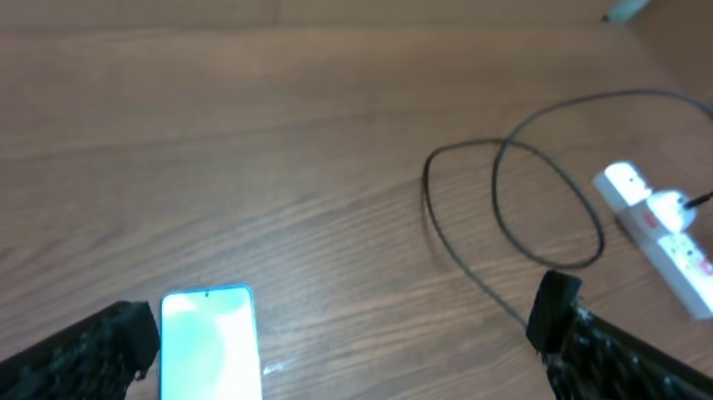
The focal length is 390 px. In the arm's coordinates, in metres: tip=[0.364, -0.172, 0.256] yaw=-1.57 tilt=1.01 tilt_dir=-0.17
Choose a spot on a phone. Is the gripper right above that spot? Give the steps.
Phone: at (207, 351)
Where the gripper would land: (242, 381)
Error right in the picture: about -0.030 m
Error up in the picture: about 0.021 m
Picture right, in the arm's axes = (cos(yaw), sin(yaw)) = (cos(-1.57), sin(-1.57)) = (0.001, -1.000)
Picture up, in the arm's axes = (-sin(yaw), cos(yaw)) = (1.000, 0.001)
Move = error right * picture right + error up * picture up = -0.030 * (0.001, -1.000) + 0.021 * (1.000, 0.001) = (0.021, 0.030) m
Target = tip + move = (0.364, -0.172) + (0.021, 0.030) = (0.385, -0.142) m
Length of the move = sqrt(0.021^2 + 0.030^2) = 0.037 m
Lined up (within 0.02 m)? 0.037 >= 0.02, so no
